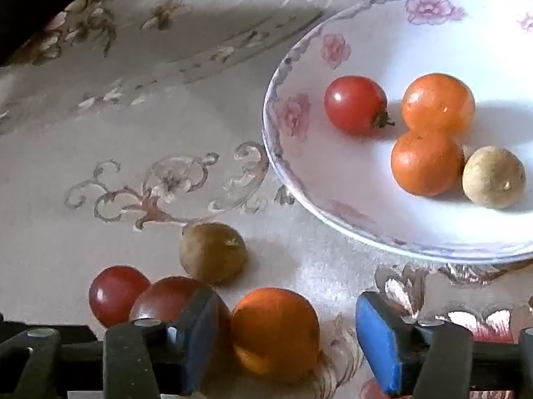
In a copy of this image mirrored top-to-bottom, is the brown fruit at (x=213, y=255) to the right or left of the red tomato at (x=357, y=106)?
left
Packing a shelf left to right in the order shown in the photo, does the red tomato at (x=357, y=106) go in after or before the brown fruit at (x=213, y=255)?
after
